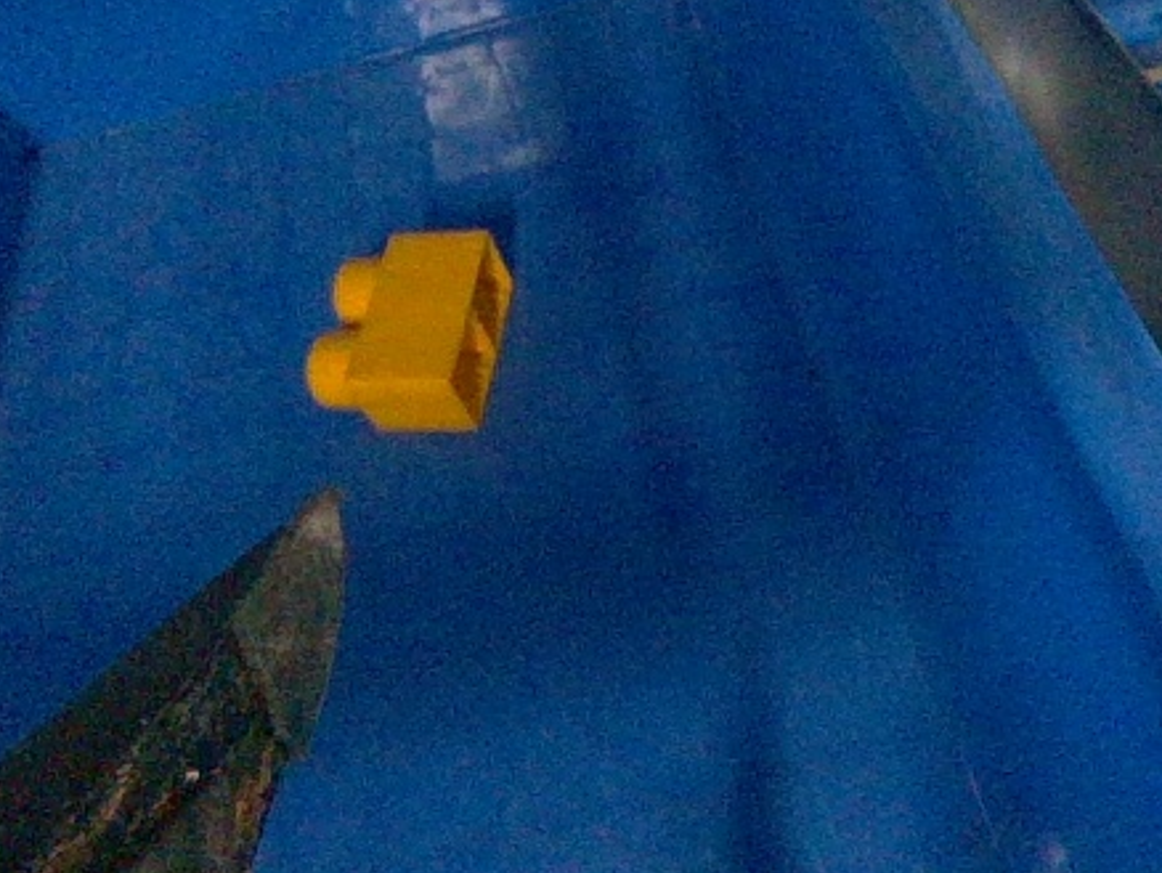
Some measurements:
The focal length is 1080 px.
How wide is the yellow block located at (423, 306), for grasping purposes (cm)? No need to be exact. 6cm
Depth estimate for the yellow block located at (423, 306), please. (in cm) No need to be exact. 36cm
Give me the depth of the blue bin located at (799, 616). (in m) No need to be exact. 0.31m
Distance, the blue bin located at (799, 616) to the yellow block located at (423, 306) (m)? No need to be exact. 0.16m
